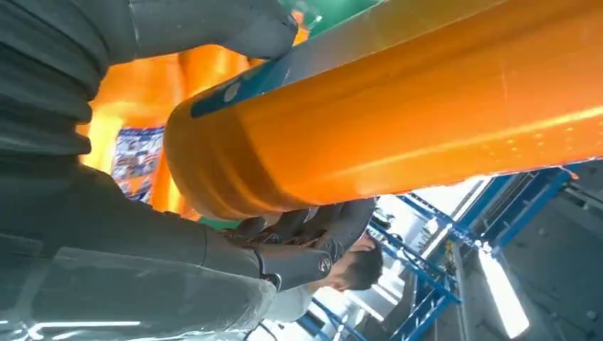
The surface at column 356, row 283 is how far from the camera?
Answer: 892 mm
